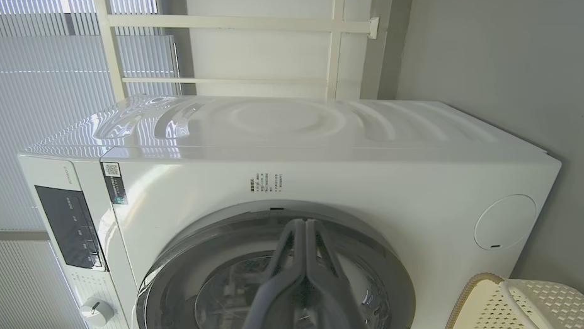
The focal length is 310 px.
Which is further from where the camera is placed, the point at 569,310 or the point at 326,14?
the point at 326,14

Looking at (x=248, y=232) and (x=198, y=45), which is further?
(x=198, y=45)

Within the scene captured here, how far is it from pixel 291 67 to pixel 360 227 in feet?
2.999

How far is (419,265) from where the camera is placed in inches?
18.78

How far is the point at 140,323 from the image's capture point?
1.475ft

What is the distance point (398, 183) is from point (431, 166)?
0.048 m

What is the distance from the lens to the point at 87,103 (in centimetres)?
117.3

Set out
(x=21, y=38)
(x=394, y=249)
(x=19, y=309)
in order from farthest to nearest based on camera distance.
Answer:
(x=19, y=309) > (x=21, y=38) > (x=394, y=249)

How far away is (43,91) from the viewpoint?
114.7cm

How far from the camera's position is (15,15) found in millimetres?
1053

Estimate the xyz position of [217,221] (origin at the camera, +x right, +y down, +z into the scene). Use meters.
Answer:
(-0.097, 0.074, 0.401)

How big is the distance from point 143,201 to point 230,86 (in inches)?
33.61

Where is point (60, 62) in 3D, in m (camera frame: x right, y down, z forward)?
(-0.832, -0.368, 1.115)

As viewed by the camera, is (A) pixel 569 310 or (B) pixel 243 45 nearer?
(A) pixel 569 310

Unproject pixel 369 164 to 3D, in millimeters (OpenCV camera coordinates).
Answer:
(100, 1, 402)

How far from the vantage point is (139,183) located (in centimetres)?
40.7

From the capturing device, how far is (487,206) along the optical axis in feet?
1.438

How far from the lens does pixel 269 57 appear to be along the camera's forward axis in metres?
1.182

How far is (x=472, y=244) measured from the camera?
1.532ft

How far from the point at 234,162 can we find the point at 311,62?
0.898 meters

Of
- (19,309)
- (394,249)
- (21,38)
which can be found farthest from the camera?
(19,309)

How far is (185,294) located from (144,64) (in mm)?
990

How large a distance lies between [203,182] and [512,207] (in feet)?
1.444
